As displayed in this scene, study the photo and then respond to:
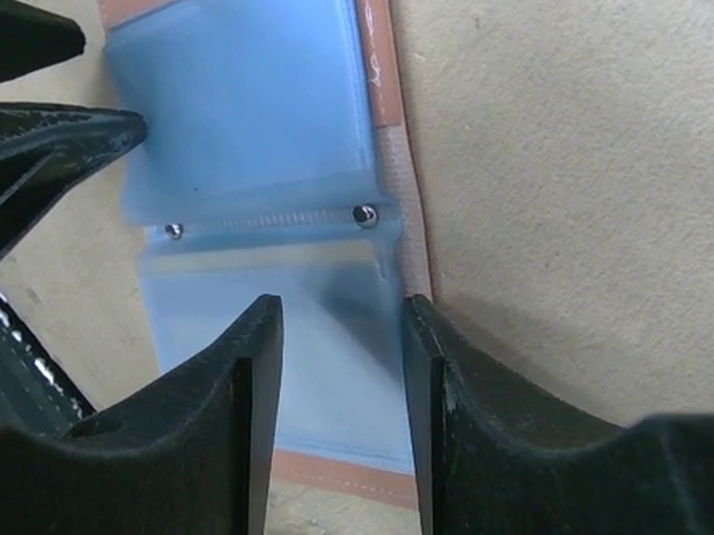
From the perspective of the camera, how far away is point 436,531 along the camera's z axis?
91 millimetres

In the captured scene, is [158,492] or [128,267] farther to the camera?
[128,267]

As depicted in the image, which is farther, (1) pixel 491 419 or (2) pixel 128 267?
(2) pixel 128 267

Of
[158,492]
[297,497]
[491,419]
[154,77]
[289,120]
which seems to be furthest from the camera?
[297,497]

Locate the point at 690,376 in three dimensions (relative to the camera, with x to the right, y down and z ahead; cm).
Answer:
(6.8, 2.2, 13.0)

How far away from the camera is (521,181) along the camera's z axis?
0.453ft

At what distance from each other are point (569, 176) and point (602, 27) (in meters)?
0.030

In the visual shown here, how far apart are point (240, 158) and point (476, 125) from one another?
0.216 ft

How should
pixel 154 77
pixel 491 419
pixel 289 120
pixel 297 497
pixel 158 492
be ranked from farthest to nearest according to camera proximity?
pixel 297 497
pixel 154 77
pixel 289 120
pixel 491 419
pixel 158 492

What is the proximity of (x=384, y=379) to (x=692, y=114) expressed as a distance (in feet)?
0.304

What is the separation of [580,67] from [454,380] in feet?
0.240

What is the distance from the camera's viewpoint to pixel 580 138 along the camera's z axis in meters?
0.129

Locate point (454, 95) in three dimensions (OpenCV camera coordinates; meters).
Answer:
(0.022, -0.039, 0.141)

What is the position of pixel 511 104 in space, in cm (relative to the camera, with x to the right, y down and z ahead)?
(3.4, -3.5, 13.5)

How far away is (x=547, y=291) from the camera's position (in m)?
0.142

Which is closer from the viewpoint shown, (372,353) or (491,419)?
(491,419)

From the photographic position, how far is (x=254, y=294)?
176 mm

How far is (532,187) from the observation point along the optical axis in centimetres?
13.8

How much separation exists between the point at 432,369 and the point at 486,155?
0.204ft

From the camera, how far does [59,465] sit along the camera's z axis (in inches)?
1.60

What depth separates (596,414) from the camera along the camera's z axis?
5.62 inches

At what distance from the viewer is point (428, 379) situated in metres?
0.097
